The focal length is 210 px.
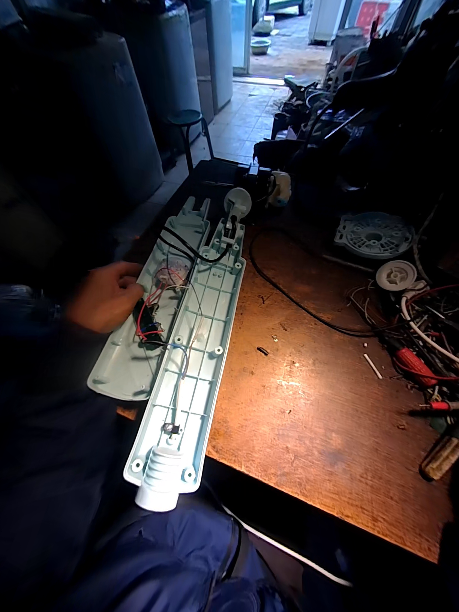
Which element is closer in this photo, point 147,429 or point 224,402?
point 147,429

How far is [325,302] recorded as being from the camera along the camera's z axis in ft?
1.200

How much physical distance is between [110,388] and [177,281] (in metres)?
0.180

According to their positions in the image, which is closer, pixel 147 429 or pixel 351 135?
pixel 147 429

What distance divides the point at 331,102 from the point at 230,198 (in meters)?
1.700

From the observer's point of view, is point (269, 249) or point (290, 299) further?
point (269, 249)

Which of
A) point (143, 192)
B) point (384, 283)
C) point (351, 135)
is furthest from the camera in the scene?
point (143, 192)

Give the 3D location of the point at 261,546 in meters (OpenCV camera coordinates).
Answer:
(0.064, 0.477, 0.417)

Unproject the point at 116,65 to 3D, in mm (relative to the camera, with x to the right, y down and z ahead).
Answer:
(-658, -1403, 1223)

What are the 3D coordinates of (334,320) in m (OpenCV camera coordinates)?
(0.177, 0.024, 0.353)

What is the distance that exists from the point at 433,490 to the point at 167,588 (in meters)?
0.315

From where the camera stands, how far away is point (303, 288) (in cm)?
37.7

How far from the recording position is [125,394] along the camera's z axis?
11.06 inches

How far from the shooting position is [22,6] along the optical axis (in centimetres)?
138.1

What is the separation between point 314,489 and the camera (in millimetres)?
253

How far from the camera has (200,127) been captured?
7.389ft

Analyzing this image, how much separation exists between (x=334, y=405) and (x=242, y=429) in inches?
5.26

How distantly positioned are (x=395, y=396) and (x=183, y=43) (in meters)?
2.840

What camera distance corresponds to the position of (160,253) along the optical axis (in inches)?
15.07

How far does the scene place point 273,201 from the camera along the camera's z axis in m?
0.421

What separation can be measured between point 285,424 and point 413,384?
0.635ft

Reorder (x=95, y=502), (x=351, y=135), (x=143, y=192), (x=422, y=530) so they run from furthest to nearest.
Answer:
(x=143, y=192), (x=351, y=135), (x=95, y=502), (x=422, y=530)

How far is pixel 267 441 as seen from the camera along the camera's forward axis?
10.82 inches
